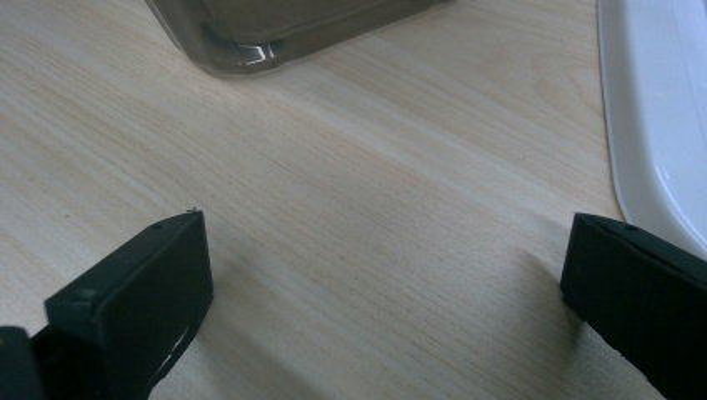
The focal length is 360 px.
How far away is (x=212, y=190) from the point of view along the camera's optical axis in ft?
0.359

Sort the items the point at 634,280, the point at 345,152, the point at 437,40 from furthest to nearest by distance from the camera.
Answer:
1. the point at 437,40
2. the point at 345,152
3. the point at 634,280

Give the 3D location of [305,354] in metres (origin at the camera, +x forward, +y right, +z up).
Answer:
(0.089, -0.012, -0.038)

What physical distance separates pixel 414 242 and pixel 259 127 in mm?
63

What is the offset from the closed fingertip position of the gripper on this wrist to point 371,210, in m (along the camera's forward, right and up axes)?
(-0.006, -0.003, 0.003)

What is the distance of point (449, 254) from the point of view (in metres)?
0.101

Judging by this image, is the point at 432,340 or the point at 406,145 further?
the point at 406,145

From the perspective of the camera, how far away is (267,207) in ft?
0.351

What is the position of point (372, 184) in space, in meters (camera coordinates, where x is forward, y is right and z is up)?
(0.111, 0.006, 0.005)

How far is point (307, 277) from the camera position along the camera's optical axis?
9.8 cm

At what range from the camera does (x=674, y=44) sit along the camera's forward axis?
12.0 centimetres

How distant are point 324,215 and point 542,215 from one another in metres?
0.064

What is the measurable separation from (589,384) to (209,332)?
0.093 metres

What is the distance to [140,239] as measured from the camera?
6.5cm

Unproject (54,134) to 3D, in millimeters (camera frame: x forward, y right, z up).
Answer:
(119, -99, 22)

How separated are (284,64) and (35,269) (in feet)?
0.325

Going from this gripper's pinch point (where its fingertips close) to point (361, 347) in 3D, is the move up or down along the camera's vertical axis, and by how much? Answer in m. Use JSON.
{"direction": "down", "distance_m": 0.030}

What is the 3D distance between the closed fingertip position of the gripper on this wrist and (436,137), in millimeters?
33

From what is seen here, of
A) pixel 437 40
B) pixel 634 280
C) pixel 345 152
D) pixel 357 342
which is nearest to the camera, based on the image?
pixel 634 280

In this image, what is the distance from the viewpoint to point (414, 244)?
0.334 ft

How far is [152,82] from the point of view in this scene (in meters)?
0.130

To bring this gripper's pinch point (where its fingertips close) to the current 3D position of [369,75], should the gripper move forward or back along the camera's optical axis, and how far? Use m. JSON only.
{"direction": "forward", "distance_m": 0.019}

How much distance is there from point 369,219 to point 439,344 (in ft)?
0.124

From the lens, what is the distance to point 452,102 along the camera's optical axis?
0.412 ft

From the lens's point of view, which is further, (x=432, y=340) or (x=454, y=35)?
(x=454, y=35)

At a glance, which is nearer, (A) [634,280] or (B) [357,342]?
(A) [634,280]

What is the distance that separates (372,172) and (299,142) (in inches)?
1.03
